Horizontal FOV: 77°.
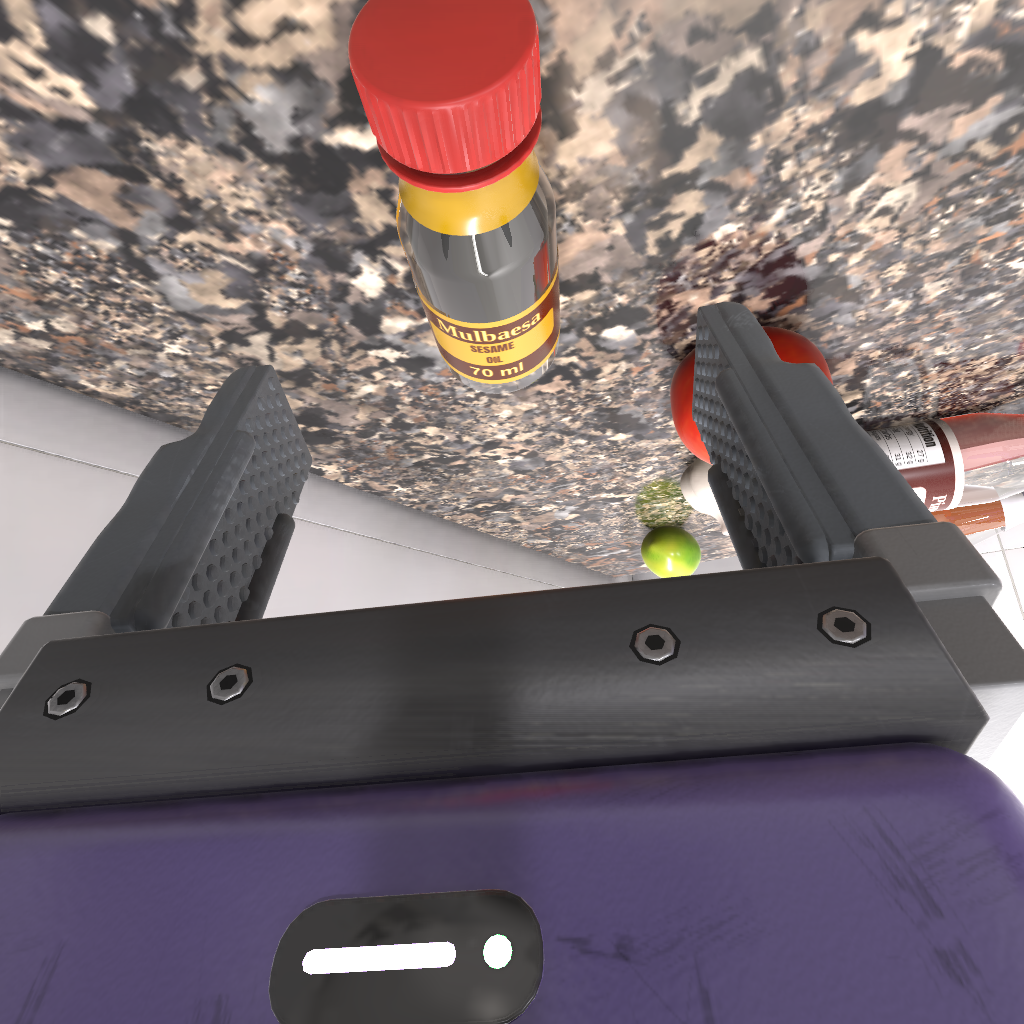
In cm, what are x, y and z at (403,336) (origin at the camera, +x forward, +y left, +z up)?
(25.6, 4.3, 7.0)

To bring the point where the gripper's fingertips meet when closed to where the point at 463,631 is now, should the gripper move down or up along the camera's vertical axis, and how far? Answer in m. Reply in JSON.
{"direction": "down", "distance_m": 0.041}

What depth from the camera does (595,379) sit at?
30.3 cm

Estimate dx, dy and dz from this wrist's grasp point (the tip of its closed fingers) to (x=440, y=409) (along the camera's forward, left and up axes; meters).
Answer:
(0.169, 0.030, 0.022)

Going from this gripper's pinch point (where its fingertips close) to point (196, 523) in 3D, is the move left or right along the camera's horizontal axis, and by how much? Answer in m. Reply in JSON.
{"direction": "left", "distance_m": 0.047}

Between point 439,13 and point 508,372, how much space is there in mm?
98

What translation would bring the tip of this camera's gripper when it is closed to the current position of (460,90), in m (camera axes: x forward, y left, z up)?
(-0.034, 0.004, 0.048)

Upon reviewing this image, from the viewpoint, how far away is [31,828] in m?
0.056

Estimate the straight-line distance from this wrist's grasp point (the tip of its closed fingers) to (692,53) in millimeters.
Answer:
94

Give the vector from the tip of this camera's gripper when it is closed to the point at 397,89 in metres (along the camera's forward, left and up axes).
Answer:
(-0.032, 0.016, 0.049)

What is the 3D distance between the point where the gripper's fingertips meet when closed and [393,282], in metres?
0.096

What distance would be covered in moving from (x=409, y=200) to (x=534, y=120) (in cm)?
3.5

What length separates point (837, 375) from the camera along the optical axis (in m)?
0.319

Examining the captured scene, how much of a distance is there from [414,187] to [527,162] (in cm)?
2.6

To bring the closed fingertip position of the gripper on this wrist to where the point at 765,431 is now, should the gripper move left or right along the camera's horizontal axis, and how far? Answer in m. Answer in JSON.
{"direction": "right", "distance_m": 0.046}

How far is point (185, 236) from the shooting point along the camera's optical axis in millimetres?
195

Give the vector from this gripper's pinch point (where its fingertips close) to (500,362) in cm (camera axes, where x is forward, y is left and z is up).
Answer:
(4.8, -0.2, 1.8)

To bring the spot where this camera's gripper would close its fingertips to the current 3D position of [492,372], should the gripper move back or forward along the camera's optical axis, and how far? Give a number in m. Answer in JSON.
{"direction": "forward", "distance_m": 0.054}

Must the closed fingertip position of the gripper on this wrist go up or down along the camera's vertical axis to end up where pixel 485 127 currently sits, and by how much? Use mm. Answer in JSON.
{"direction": "up", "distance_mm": 45}

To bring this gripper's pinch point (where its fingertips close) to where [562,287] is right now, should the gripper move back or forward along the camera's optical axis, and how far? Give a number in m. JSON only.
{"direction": "forward", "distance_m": 0.083}
